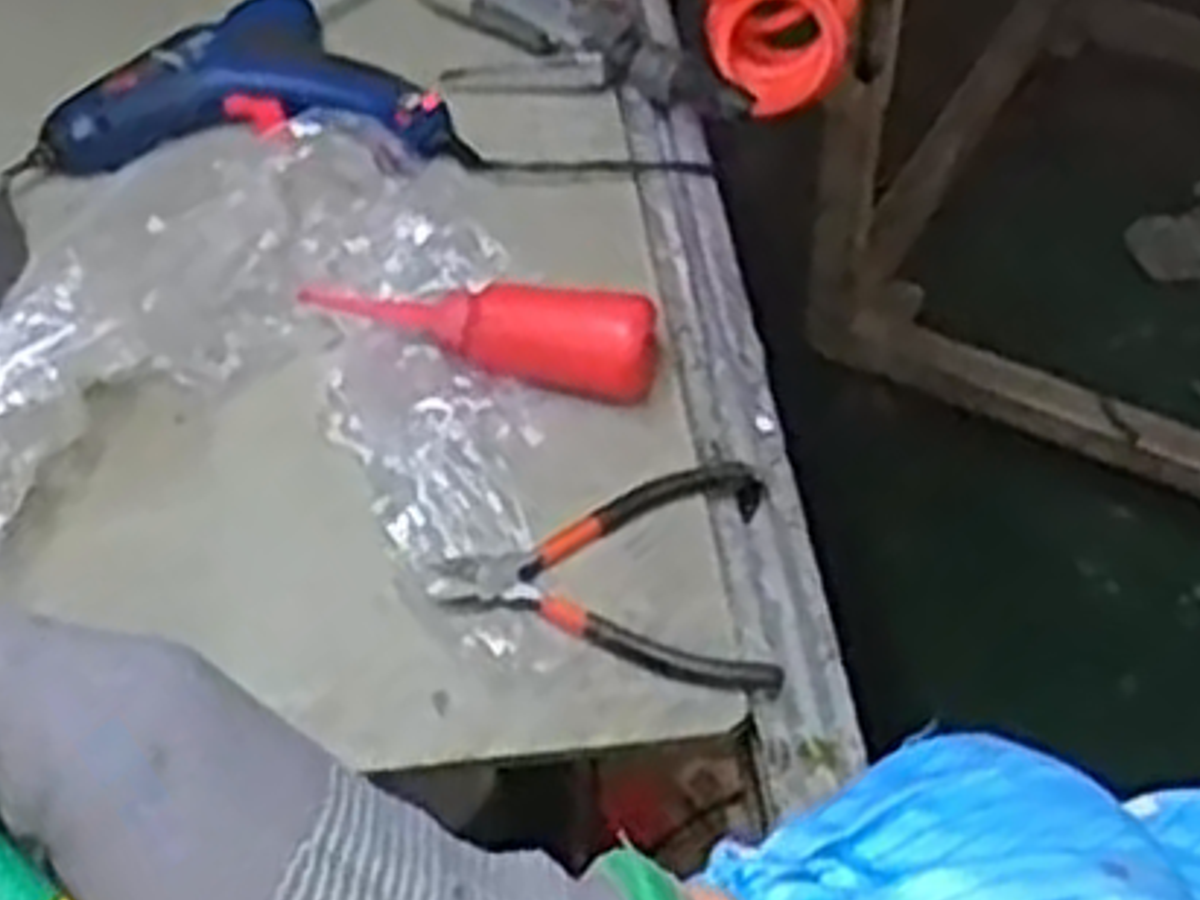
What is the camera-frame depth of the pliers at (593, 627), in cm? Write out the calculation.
Edges: (431, 571), (782, 683)
Real span parallel to the image plane ≈ 16.2 cm
Span in pixels = √((782 - 431)² + (683 - 571)²) = 368 px
Focal length ≈ 1920 px
Distance from the camera = focal length × real span / span in pixels = 1920 × 16.2 / 368 = 84.5 cm
